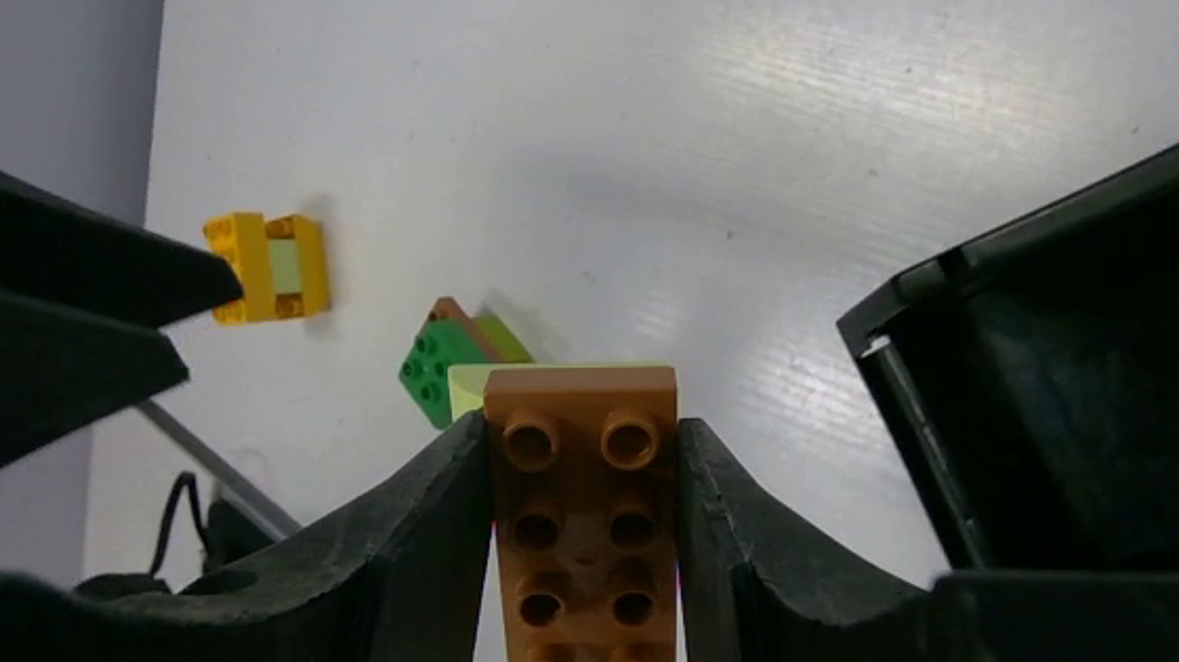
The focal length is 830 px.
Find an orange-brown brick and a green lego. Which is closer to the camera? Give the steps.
Orange-brown brick: at (583, 438), depth ≈ 13.6 cm
Green lego: at (442, 345), depth ≈ 38.5 cm
Comparison: 13.6 < 38.5
Closer to the camera: orange-brown brick
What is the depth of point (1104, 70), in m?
0.259
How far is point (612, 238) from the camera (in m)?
0.378
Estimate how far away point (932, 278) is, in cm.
22.1
